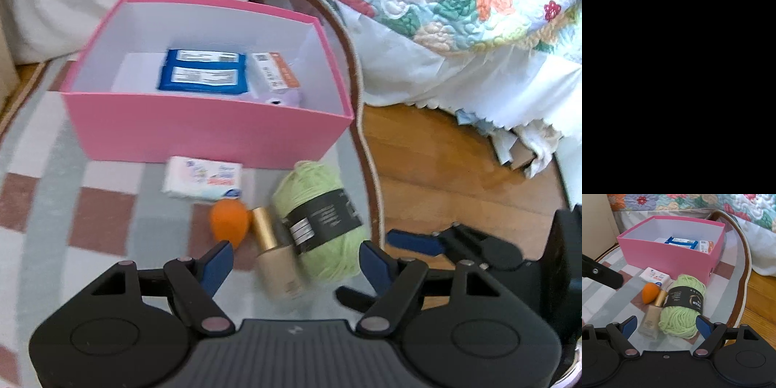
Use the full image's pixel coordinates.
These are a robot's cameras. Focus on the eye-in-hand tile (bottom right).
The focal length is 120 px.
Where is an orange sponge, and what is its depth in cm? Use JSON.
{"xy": [650, 295], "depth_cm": 27.2}
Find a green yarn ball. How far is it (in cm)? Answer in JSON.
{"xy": [684, 304], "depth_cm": 19.0}
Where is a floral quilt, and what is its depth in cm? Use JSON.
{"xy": [716, 197], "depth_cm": 26.9}
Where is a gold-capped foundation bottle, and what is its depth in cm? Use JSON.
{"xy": [654, 317], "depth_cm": 22.5}
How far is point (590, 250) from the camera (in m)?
0.430
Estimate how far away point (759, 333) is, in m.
0.200
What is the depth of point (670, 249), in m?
0.246
